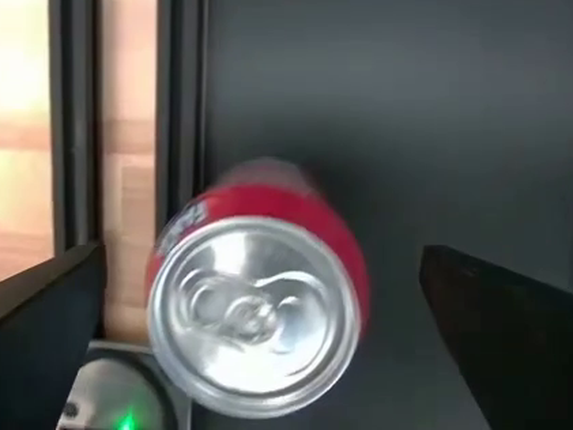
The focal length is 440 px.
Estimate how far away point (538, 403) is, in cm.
7.2
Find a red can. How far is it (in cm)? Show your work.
Location: (260, 286)
Endpoints: (167, 373), (343, 224)
Size in pixels = sqrt((343 - 167)**2 + (373 - 224)**2) = 231 px
Actual size ~ 6.2 cm
Distance = focal length * actual size / size in pixels = 440 * 6.2 / 231 = 11.8 cm
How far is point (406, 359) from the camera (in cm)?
24.1
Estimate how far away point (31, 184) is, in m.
0.241
